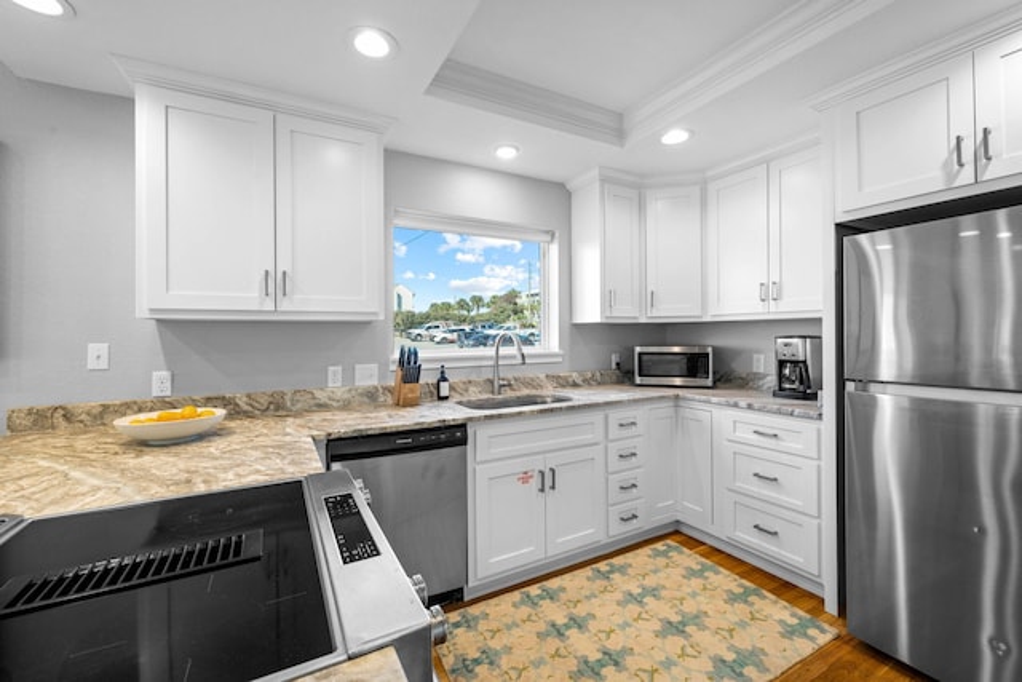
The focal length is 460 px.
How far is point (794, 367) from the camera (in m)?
2.43
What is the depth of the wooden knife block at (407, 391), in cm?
244.5
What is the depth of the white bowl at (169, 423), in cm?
155.1
